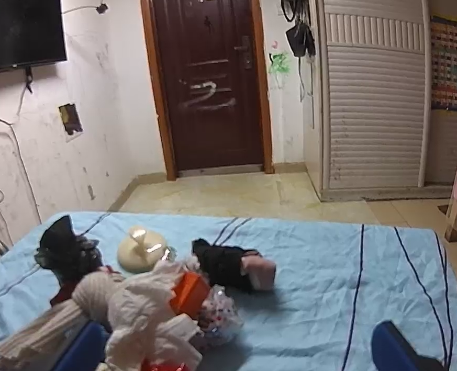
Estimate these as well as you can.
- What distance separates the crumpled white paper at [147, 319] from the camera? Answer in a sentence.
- The depth is 19 cm.
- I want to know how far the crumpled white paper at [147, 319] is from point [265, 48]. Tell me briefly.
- Around 247 cm, point to point.
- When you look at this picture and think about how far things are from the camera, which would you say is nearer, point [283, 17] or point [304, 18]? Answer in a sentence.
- Point [304, 18] is closer.
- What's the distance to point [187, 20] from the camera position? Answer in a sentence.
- That's 234 cm.
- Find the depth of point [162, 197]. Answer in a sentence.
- Point [162, 197] sits about 247 cm away.
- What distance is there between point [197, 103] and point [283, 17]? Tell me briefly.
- Estimated: 98 cm.
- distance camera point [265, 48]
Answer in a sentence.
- It's about 234 cm away.
